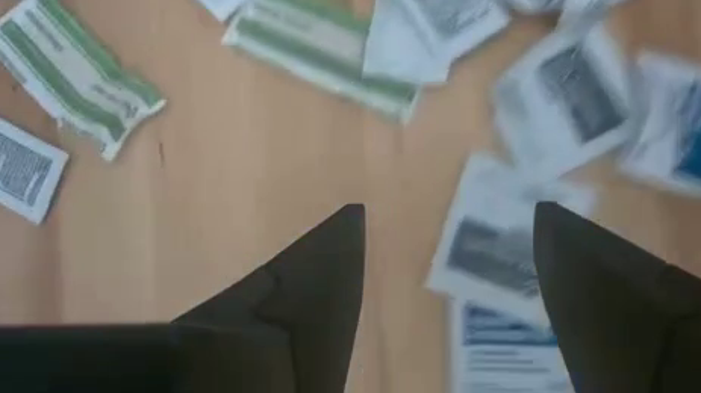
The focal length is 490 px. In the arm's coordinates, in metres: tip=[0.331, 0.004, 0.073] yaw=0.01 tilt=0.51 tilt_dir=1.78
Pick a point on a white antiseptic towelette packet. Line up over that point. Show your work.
White antiseptic towelette packet: pixel (483, 269)
Going straight down, the gripper lands at: (458, 214)
Gap right in the image ≈ 0.010 m
Gap up in the image ≈ -0.021 m
Image right, in the arm's axes = (cos(yaw), sin(yaw)) = (cos(0.01), sin(0.01)) = (1.000, 0.010)
Image up, in the arm's axes = (-sin(yaw), cos(yaw)) = (-0.010, 1.000)
Move = gap right × image right + gap up × image up = 0.010 × (1.000, 0.010) + (-0.021) × (-0.010, 1.000) = (0.010, -0.021) m
Goal = tip + move = (0.331, 0.004) + (0.010, -0.021) = (0.341, -0.017) m
Length of the move = √(0.010² + (-0.021)²) = 0.023 m
Lined up already (within 0.02 m)? 0.023 ≥ 0.02, so no
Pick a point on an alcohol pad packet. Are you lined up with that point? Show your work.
Alcohol pad packet: pixel (94, 95)
Going straight down, the gripper lands at: (458, 214)
Gap right in the image ≈ -0.153 m
Gap up in the image ≈ 0.049 m
Image right, in the arm's axes = (cos(yaw), sin(yaw)) = (cos(0.01), sin(0.01)) = (1.000, 0.010)
Image up, in the arm's axes = (-sin(yaw), cos(yaw)) = (-0.010, 1.000)
Move = gap right × image right + gap up × image up = -0.153 × (1.000, 0.010) + 0.049 × (-0.010, 1.000) = (-0.153, 0.047) m
Goal = tip + move = (0.331, 0.004) + (-0.153, 0.047) = (0.178, 0.051) m
Length of the move = √((-0.153)² + 0.047²) = 0.160 m
Lined up (within 0.02 m)? 0.160 ≥ 0.02, so no
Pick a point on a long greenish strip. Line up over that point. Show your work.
Long greenish strip: pixel (46, 73)
Going straight down, the gripper lands at: (458, 214)
Gap right in the image ≈ -0.175 m
Gap up in the image ≈ 0.059 m
Image right, in the arm's axes = (cos(yaw), sin(yaw)) = (cos(0.01), sin(0.01)) = (1.000, 0.010)
Image up, in the arm's axes = (-sin(yaw), cos(yaw)) = (-0.010, 1.000)
Move = gap right × image right + gap up × image up = -0.175 × (1.000, 0.010) + 0.059 × (-0.010, 1.000) = (-0.176, 0.057) m
Goal = tip + move = (0.331, 0.004) + (-0.176, 0.057) = (0.155, 0.061) m
Length of the move = √((-0.176)² + 0.057²) = 0.185 m
Lined up already (within 0.02 m)? 0.185 ≥ 0.02, so no
